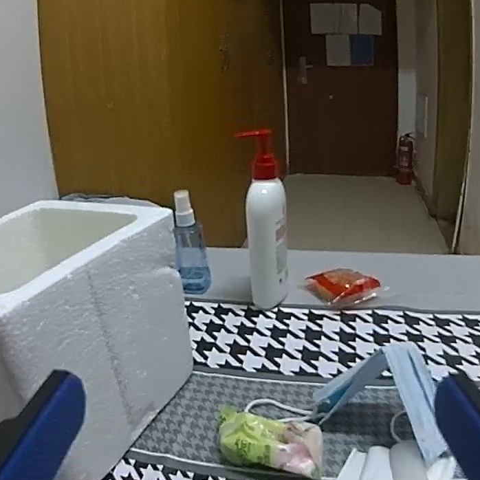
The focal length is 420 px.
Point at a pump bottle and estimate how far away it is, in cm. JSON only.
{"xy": [267, 232], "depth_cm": 45.0}
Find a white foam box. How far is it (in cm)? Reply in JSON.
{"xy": [52, 322], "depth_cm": 21.9}
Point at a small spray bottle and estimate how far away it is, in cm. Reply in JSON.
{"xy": [190, 253], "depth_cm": 52.0}
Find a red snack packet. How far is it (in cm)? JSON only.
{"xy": [344, 285], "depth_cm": 48.2}
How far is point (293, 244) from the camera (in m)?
2.52
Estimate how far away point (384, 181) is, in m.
3.72
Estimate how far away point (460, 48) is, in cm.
225.3
